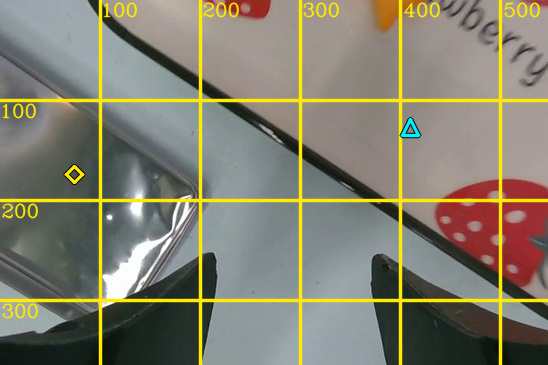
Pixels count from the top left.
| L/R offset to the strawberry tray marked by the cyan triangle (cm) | right 6 |
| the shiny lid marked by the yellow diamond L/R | left |
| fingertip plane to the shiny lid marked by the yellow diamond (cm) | 7 |
